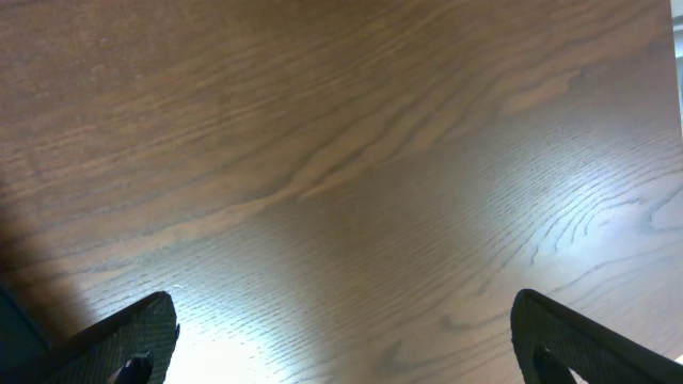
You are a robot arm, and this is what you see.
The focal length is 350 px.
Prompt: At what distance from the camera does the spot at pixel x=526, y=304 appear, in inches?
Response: Its depth is about 3.4 inches.

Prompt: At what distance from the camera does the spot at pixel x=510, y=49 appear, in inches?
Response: Its depth is about 13.9 inches.

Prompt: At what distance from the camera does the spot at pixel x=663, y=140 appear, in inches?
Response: Its depth is about 17.3 inches.

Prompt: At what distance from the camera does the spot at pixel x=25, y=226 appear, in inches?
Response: Its depth is about 9.8 inches.

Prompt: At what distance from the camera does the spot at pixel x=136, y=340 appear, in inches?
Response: Its depth is about 3.1 inches.

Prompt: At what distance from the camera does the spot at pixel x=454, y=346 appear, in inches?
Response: Its depth is about 15.1 inches.

